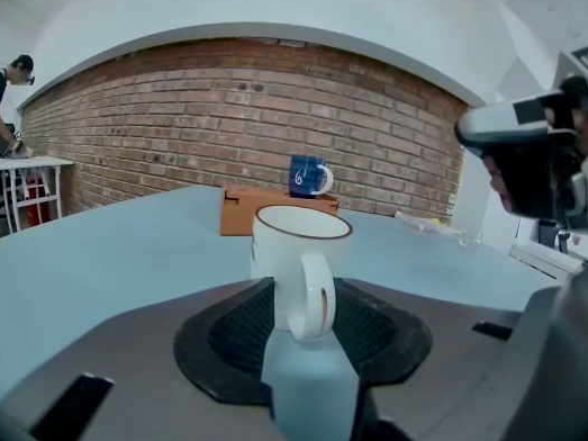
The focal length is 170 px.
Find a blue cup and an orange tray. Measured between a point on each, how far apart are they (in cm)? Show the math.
Blue cup: pixel (307, 176), depth ≈ 33.4 cm
Orange tray: pixel (237, 216), depth ≈ 27.6 cm
Gap in the image plane ≈ 14.2 cm
Depth gap = 33.4 - 27.6 = 5.8 cm
Total distance = √(gap in the image plane² + depth gap²) = √(14.2² + 5.8²) = 15.3 cm
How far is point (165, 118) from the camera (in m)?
0.629
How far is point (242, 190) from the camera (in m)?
0.329
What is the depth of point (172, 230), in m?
0.250
